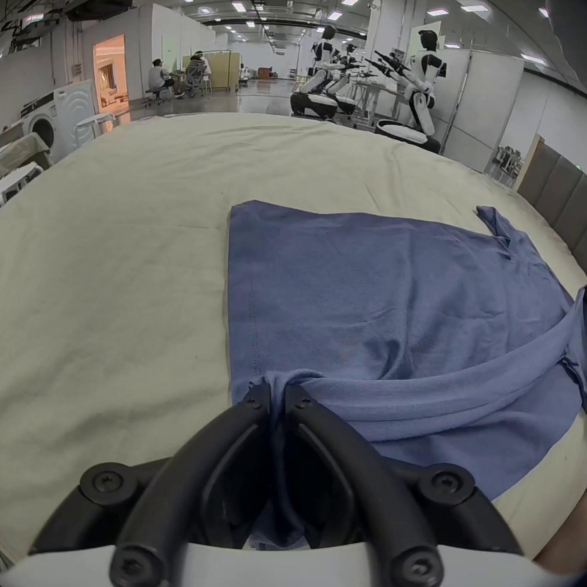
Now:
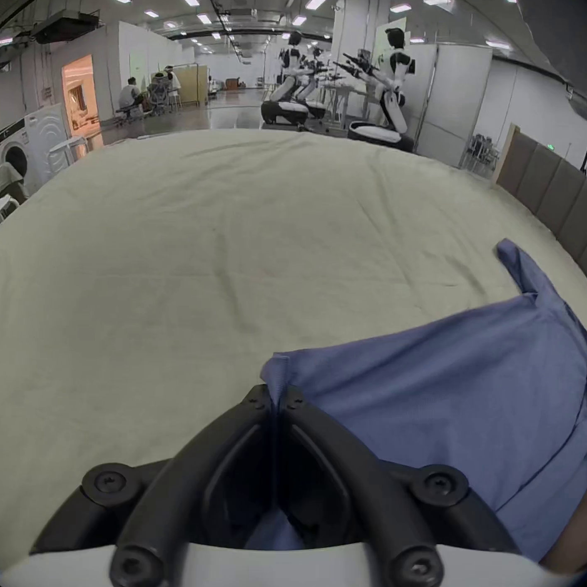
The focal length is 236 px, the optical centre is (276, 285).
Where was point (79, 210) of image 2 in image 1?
[102, 173]
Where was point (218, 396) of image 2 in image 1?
[196, 323]
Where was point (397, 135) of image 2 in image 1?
[423, 136]
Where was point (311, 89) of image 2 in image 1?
[342, 84]
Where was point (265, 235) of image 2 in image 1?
[267, 201]
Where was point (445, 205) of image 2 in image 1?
[455, 200]
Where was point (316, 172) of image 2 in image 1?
[329, 156]
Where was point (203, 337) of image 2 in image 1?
[194, 275]
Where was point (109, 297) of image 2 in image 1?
[119, 241]
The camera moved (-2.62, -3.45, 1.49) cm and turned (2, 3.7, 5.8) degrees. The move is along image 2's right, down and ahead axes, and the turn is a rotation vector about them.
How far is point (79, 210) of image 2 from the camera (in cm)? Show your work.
Match in image 1: (102, 173)
Lens distortion: too large to triangulate
Estimated depth ~ 31.5 cm
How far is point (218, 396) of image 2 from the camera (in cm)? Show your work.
Match in image 1: (196, 323)
Lens distortion: too large to triangulate
Estimated depth ~ 14.5 cm
